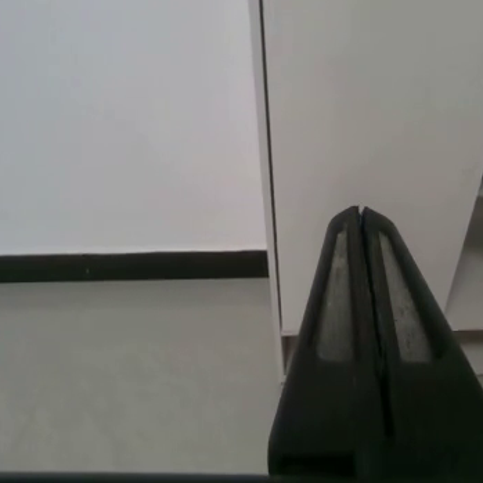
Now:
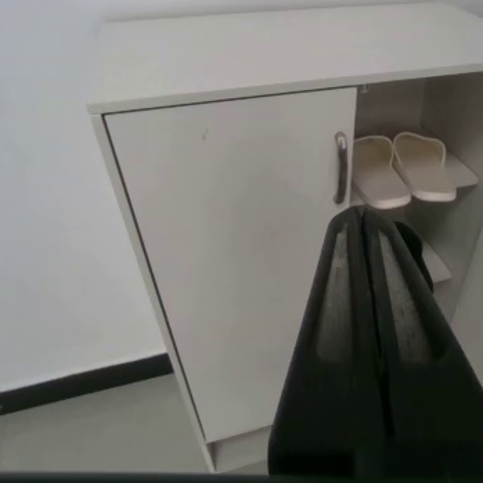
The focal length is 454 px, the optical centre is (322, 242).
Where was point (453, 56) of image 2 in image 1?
out of view
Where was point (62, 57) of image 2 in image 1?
out of view
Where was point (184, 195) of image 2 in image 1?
out of view
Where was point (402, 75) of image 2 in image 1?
out of view
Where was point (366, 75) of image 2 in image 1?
out of view
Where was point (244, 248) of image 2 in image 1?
[389, 26]
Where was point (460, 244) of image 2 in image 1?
out of view
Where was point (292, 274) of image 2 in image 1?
[438, 94]
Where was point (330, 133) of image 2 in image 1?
out of view
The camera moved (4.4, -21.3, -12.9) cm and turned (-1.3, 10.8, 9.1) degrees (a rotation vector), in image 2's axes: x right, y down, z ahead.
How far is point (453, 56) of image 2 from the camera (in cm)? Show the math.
In image 1: out of view, so can't triangulate
Depth by eye ≈ 48.7 cm
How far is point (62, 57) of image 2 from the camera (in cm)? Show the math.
In image 1: out of view, so can't triangulate
Depth by eye ≈ 59.8 cm
